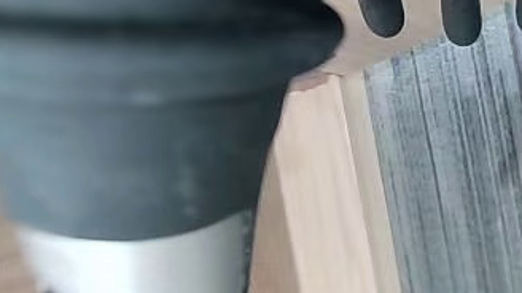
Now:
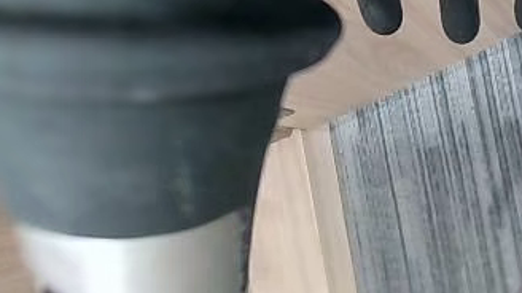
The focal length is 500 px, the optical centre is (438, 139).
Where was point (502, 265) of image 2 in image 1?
out of view
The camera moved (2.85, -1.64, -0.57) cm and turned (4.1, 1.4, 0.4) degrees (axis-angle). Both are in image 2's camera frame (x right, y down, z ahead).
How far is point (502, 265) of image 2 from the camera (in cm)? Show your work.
Match in image 1: out of view, so can't triangulate
Depth ≈ 58.2 cm
